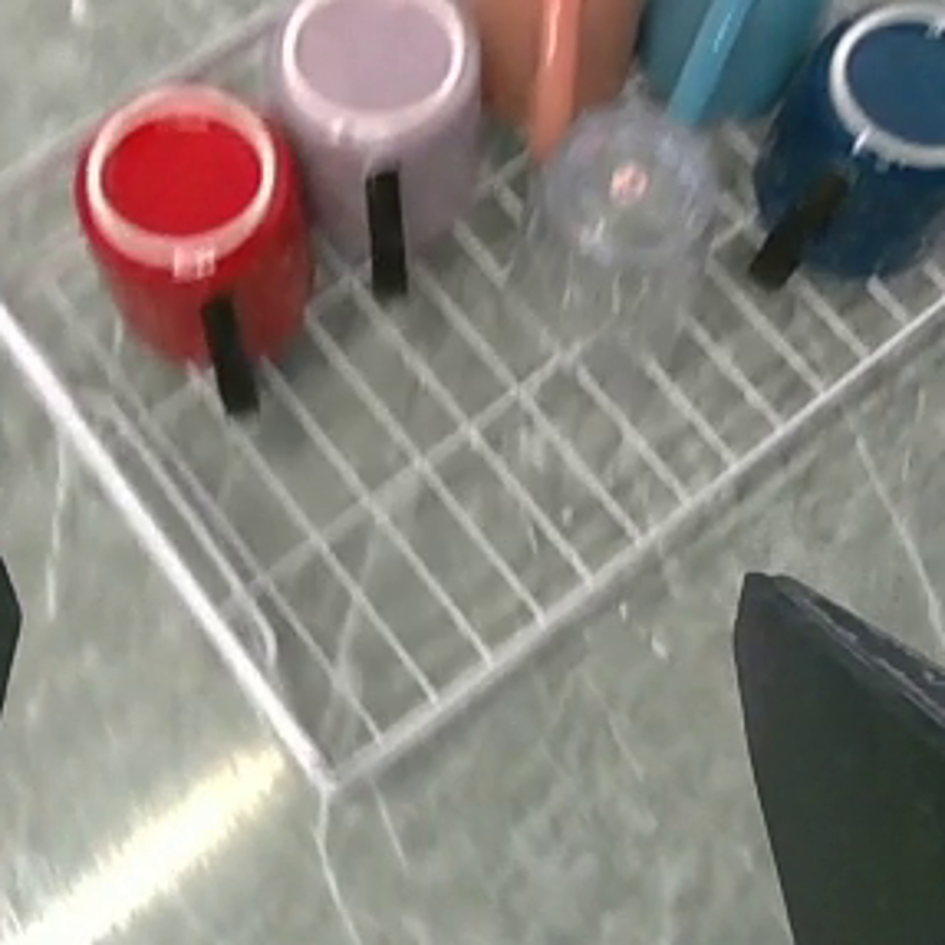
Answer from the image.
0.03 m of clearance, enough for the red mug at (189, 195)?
no

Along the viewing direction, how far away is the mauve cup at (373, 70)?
0.495 m

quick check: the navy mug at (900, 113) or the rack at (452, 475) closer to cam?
the navy mug

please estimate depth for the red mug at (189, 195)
0.477 m

